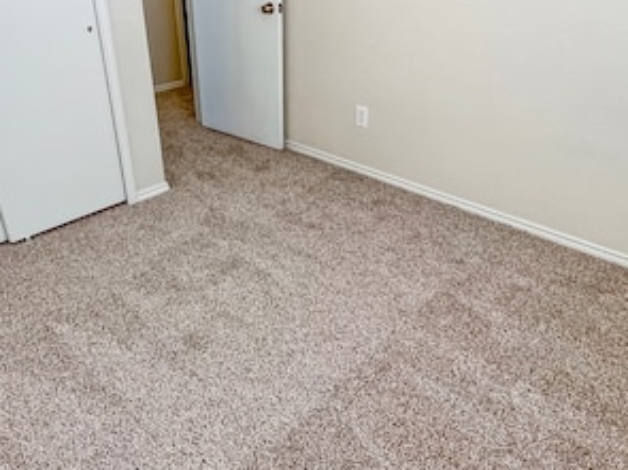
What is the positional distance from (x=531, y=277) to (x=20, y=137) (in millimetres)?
2220

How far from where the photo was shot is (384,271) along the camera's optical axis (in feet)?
7.46

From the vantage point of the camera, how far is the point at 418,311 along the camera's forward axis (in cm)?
206

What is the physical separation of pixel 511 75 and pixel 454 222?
2.35ft

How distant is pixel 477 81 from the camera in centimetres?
243

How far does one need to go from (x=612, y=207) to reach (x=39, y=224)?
250cm

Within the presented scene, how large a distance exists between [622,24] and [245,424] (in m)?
1.90

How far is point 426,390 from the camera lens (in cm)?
173

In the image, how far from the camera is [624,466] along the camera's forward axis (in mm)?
1518

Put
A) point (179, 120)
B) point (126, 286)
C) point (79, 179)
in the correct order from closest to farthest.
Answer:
point (126, 286), point (79, 179), point (179, 120)

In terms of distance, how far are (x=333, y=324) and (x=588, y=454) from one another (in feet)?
2.80

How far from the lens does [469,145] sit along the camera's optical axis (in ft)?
8.49

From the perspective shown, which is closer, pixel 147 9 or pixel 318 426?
pixel 318 426

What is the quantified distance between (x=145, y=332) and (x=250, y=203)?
1.01 meters

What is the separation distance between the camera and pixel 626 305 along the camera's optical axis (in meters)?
2.10

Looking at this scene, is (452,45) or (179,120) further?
(179,120)

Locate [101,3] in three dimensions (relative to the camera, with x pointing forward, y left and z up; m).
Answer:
(2.28, 0.93, 1.02)

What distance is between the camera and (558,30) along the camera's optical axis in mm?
2111

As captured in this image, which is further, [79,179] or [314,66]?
[314,66]

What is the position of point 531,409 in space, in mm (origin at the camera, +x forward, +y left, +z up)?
(1674, -639, -503)

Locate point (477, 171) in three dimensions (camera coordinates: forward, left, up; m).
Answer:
(2.61, -0.78, 0.32)

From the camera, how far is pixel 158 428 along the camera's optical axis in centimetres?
160

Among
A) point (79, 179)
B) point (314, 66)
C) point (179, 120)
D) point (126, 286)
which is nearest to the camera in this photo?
point (126, 286)
